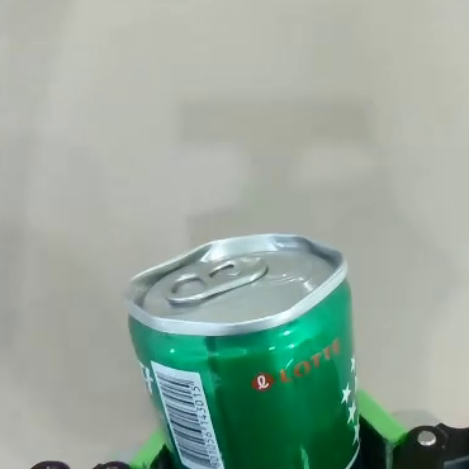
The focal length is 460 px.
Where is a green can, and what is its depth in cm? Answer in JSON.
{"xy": [241, 322], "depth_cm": 8.9}
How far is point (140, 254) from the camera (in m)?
0.195
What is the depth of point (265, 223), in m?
0.194
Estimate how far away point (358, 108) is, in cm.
18.4
